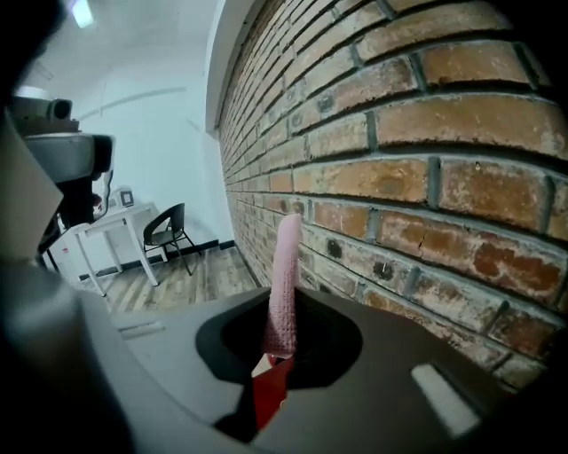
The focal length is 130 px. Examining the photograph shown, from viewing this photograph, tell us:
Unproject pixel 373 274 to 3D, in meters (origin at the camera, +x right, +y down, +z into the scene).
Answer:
(0.125, 0.073, 0.162)

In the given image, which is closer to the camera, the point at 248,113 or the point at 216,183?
the point at 248,113

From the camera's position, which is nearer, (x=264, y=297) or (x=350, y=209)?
(x=264, y=297)

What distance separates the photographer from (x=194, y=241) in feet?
5.069

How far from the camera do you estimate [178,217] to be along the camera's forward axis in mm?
1117

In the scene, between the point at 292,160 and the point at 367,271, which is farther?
the point at 292,160

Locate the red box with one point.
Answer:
[270,391]

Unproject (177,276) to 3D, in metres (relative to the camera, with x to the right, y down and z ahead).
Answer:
(-1.089, 0.540, 1.086)

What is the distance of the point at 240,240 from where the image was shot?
124.6 centimetres

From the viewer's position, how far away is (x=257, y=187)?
1.590ft

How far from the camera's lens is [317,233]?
0.833 feet

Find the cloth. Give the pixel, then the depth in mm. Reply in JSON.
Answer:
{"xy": [285, 285], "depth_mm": 90}

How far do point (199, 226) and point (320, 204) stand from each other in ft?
5.644

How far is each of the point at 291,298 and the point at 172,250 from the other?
1984 millimetres

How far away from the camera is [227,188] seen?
126.4 cm

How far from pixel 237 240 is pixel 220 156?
3.283 feet

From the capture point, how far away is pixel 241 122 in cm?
50.5

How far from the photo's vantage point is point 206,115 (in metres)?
0.894

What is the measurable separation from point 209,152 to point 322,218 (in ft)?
5.424
